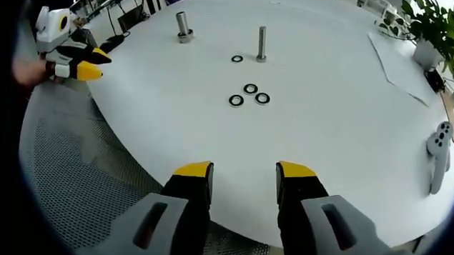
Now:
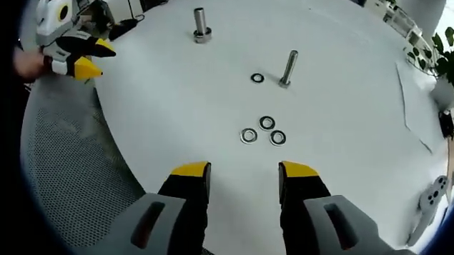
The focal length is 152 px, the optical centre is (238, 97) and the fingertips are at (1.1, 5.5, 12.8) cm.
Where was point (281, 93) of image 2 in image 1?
[260, 66]
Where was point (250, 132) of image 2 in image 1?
[237, 97]
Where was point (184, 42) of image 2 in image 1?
[169, 44]
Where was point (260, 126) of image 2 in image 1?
[245, 92]
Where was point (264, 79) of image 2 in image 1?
[243, 59]
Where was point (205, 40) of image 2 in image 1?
[188, 39]
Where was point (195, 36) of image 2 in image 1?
[179, 37]
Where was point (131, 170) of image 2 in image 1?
[136, 160]
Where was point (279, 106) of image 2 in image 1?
[259, 76]
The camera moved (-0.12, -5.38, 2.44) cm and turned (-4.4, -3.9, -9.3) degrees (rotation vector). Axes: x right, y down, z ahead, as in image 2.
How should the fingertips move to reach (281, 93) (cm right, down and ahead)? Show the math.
Match in image 1: (260, 66)
Lens distortion: small
With the camera's turn undone = (260, 66) rotated by (4.4, 3.9, 9.3) degrees = (277, 58)
Disparity in y = 58 - 93 = -35 px
Pixels from centre = 58 - 97 = -39 px
Depth = (focal length * move down - pixels from centre * move ahead) / disparity = (152 * (-5.38) - (-39) * 2.44) / (-35) = (-817.76 - (-95.16)) / (-35) = -722.6 / (-35) = 20.6 cm
Right of the camera ≈ 6.1 cm
Down from the camera ≈ -0.5 cm
Offset = (right, down, depth) - fingertips = (6.1, -0.5, 20.6) - (1.1, 5.5, 12.8) = (5.0, -6.0, 7.8) cm
Would the fingertips close on that exact spot? no
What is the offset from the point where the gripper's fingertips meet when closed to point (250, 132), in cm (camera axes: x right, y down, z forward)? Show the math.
Match in image 1: (237, 97)
Lens distortion: small
With the camera's turn undone = (237, 97) rotated by (4.4, 3.9, 9.3) degrees = (248, 86)
Disparity in y = 86 - 132 = -46 px
Pixels from centre = 86 - 97 = -11 px
Depth = (focal length * move down - pixels from centre * move ahead) / disparity = (152 * (-5.38) - (-11) * 2.44) / (-46) = (-817.76 - (-26.84)) / (-46) = -790.92 / (-46) = 17.2 cm
Right of the camera = (x - centre x) * depth / focal length = (250 - 238) * 17.2 / 152 = 1.4 cm
Down from the camera = (y - centre y) * depth / focal length = (132 - 97) * 17.2 / 152 = 4.0 cm
Offset = (right, down, depth) - fingertips = (1.4, 4.0, 17.2) - (1.1, 5.5, 12.8) = (0.3, -1.5, 4.4) cm
Would the fingertips close on that exact spot? no
